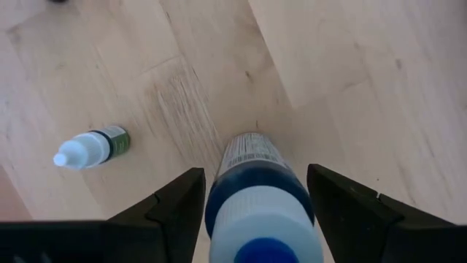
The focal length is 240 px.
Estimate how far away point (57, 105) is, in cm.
15.2
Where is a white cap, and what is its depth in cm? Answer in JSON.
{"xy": [85, 150], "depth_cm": 11.4}
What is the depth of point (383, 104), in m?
0.15
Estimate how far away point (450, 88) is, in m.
0.15
